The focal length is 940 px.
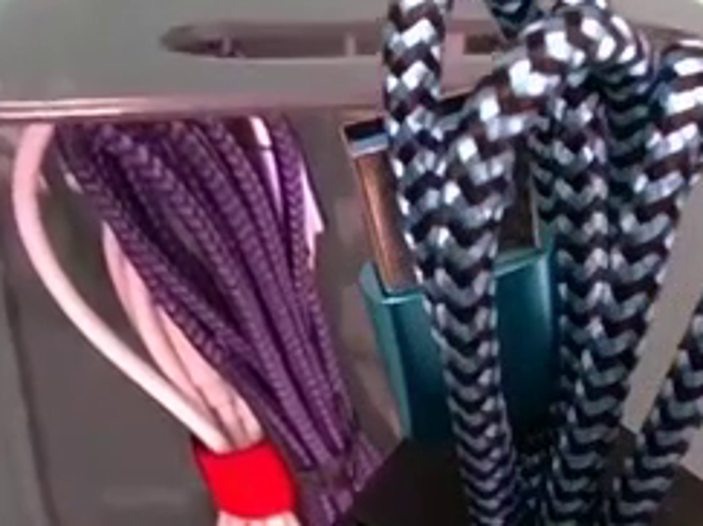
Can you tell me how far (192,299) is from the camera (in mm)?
148

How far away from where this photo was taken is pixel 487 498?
7.5 centimetres

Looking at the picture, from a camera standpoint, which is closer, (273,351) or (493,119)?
(493,119)

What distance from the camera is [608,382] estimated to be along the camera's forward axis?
0.073 m

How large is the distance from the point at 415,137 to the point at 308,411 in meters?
0.097

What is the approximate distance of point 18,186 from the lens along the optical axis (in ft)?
0.464

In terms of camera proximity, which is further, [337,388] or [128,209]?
[337,388]

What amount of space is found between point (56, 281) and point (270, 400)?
1.51 inches

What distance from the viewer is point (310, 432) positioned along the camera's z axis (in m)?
0.160

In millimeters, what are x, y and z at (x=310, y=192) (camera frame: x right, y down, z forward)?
(-6, -11, 146)

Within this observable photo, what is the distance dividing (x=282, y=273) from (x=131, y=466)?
2.53 inches

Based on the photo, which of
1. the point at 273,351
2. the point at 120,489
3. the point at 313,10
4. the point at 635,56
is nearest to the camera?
the point at 635,56

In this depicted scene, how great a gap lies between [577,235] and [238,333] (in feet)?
0.294

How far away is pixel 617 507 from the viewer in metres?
0.074

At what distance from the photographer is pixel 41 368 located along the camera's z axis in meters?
0.175

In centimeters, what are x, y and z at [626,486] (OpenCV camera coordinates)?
(2.3, 1.8, 7.5)

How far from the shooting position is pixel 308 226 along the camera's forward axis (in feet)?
0.485
